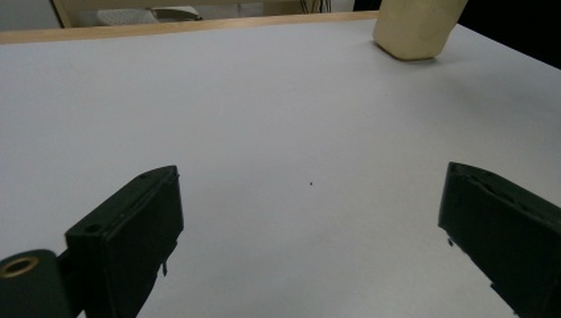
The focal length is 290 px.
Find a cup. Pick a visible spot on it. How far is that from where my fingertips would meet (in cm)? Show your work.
Where the fingertips would meet: at (305, 178), depth ≈ 11.4 cm
Cup: at (417, 31), depth ≈ 35.7 cm
Forward = object depth - fingertip depth = 35.7 - 11.4 = 24.3 cm
Right of the fingertips ≈ 16.1 cm
Down from the fingertips ≈ -16.8 cm
Distance = √(forward² + right² + down²) = √(24.3² + 16.1² + (-16.8)²) = 33.6 cm
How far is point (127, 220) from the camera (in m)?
0.064
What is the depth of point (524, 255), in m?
0.064
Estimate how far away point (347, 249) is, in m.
0.180
